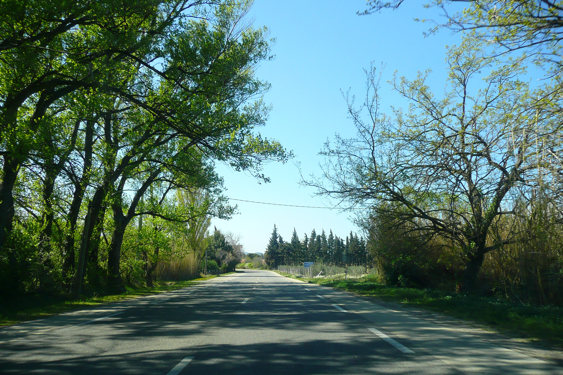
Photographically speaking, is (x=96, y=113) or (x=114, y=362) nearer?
(x=114, y=362)

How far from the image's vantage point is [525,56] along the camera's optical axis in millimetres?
8047

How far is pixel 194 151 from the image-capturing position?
65.3ft

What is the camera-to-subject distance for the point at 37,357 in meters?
5.85

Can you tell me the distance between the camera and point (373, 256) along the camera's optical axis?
2805 cm

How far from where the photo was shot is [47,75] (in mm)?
12578

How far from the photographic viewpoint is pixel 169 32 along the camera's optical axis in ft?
43.2

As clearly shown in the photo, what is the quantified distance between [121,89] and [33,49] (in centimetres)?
260

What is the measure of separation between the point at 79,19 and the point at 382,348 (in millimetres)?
12079

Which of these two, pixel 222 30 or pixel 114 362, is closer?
pixel 114 362

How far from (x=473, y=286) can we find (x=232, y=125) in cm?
1280

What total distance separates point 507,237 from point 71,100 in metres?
17.1

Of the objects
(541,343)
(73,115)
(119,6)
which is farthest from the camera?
(73,115)

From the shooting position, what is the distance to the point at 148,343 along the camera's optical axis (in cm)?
695

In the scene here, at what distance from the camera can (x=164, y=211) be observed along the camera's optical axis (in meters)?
24.6

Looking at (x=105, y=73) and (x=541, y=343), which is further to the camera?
(x=105, y=73)

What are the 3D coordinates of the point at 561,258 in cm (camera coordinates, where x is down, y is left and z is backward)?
(225, -886, -1205)

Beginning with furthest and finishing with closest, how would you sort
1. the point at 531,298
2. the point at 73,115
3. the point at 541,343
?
the point at 73,115 > the point at 531,298 > the point at 541,343

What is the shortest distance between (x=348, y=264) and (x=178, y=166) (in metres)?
53.7

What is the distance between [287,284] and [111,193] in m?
16.8

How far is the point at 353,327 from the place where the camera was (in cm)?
884

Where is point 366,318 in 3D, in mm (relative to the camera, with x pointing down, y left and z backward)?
(3599, -2331, -10477)

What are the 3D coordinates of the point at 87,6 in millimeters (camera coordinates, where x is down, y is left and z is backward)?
(-5133, 5479, -10750)
